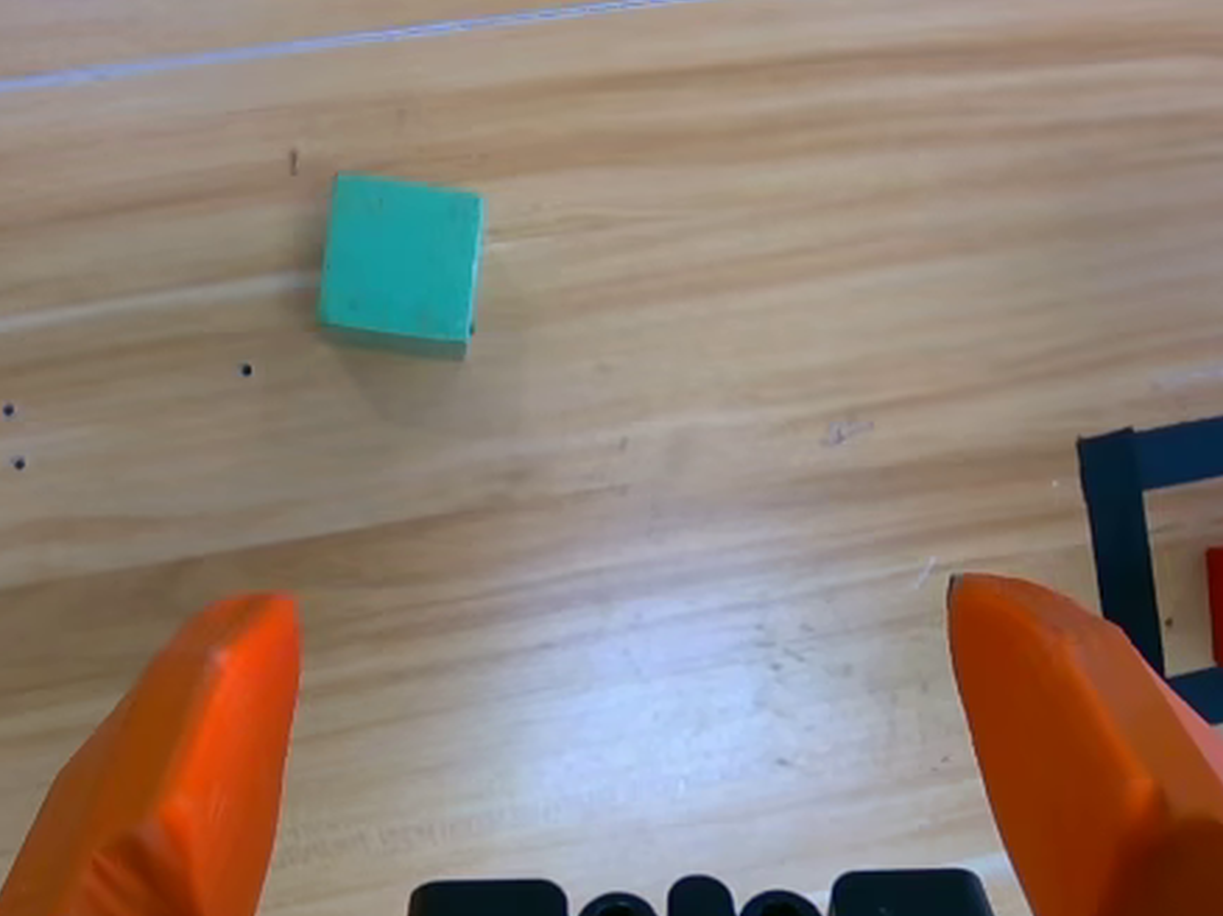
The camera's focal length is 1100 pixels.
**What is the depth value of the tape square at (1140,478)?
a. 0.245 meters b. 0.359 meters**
b

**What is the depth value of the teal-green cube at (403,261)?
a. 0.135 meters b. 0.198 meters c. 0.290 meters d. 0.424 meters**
c

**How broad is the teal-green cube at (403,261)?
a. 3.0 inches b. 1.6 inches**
b

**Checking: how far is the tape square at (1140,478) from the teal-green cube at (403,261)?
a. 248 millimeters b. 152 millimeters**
a

